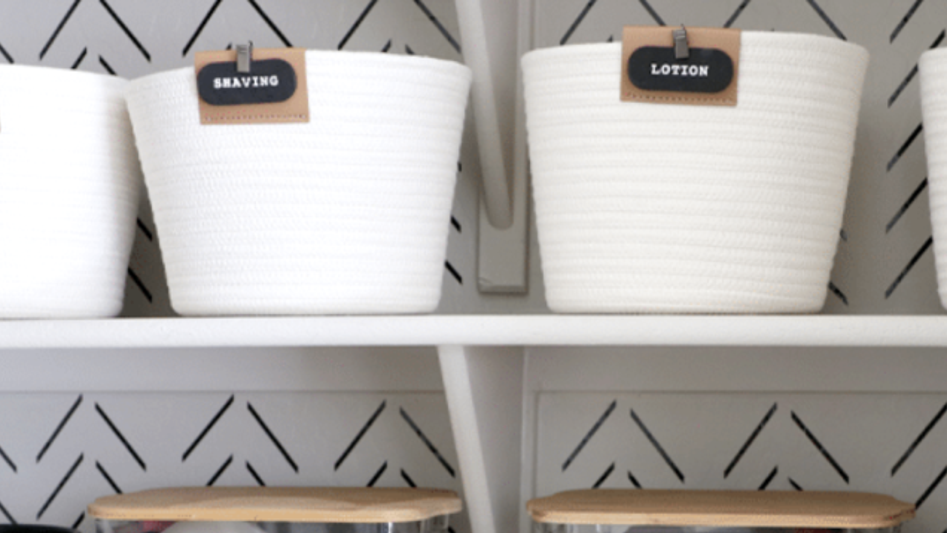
Set the gripper width for the white woven storage basket at (694, 179): how wide is it in feet? -> 0.7 ft
For this image, determine the depth of the kraft paper tag at (682, 72). [feet] -> 3.9 ft
What's the real length of the bamboo lid at (724, 509), longest dimension in feet? -> 0.9 ft
Camera-to-bamboo lid at (724, 509) range in feet? -> 4.1 ft
